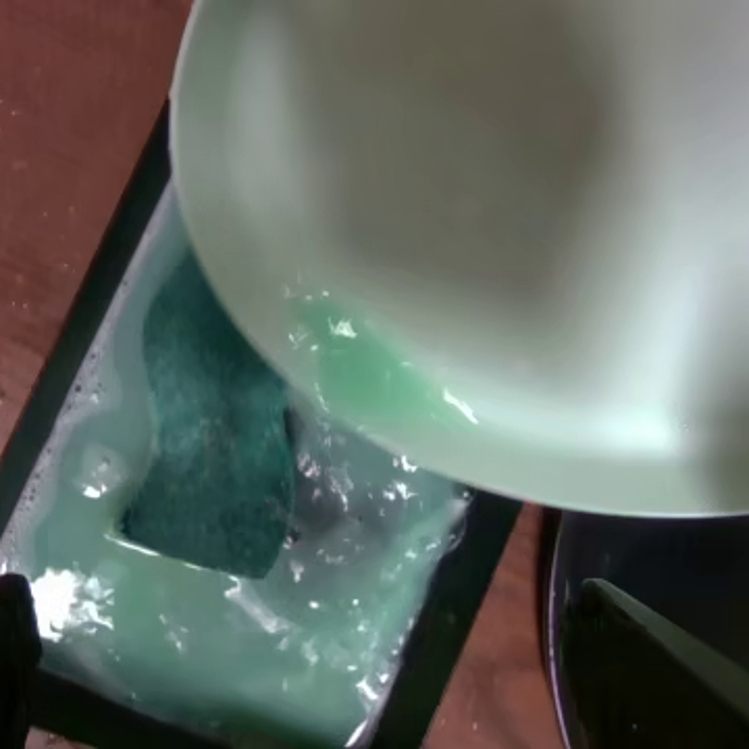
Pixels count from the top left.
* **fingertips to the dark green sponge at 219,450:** 0.187 metres
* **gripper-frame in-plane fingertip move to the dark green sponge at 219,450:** left 0.033 metres; down 0.078 metres
